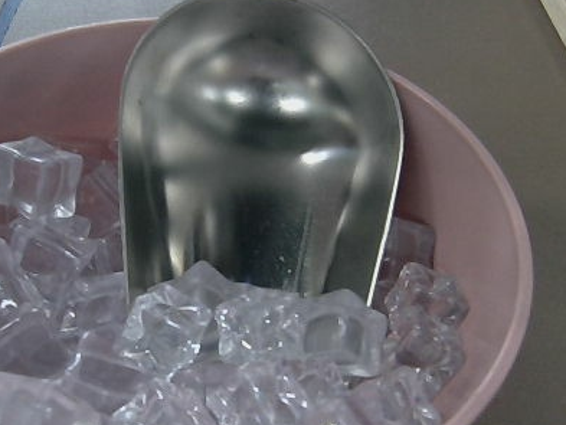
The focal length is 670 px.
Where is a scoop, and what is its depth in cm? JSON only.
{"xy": [262, 134], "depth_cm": 23.0}
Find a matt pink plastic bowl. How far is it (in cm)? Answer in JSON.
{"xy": [51, 85], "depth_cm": 25.7}
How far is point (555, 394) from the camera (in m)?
0.271
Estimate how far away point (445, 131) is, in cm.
22.7
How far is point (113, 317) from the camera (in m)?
0.215
